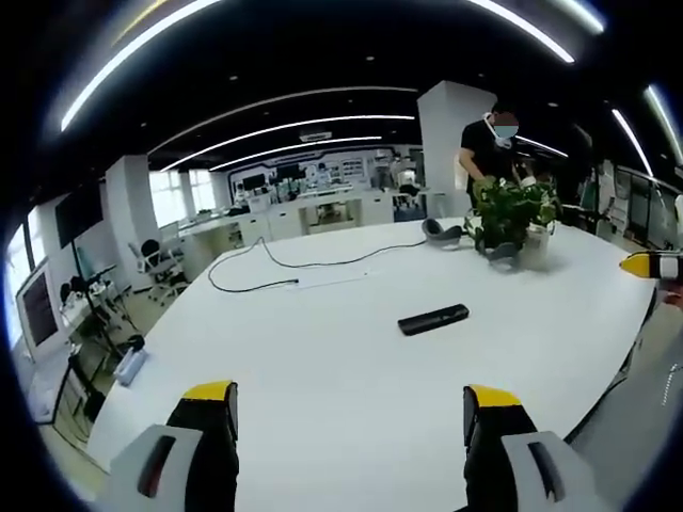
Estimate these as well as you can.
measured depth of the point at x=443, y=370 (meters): 0.309
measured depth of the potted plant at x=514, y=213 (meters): 0.554
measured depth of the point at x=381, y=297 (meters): 0.531
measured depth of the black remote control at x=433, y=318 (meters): 0.415
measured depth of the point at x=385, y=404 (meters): 0.271
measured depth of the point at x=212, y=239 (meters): 2.683
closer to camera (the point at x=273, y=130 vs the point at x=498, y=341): point at x=498, y=341
